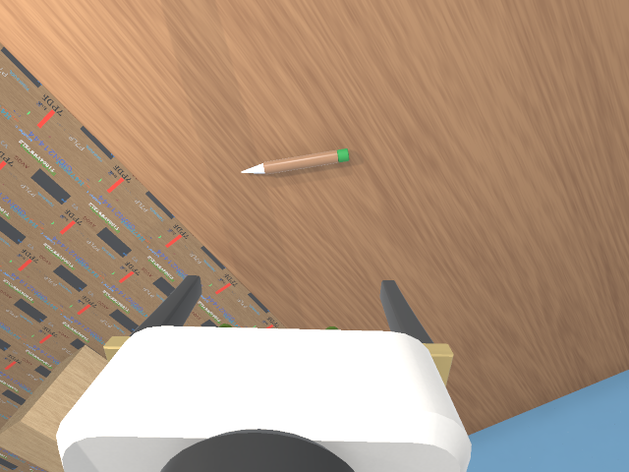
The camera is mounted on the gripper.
Are the gripper fingertips closer than 0.1 m to the marker? Reply YES or NO.
=> NO.
Are the gripper fingertips closer than 0.4 m to the surface at x=279, y=86? Reply YES or NO.
=> YES.
Are the gripper fingertips closer than 0.6 m to the surface at x=329, y=169? Reply YES or NO.
=> YES.
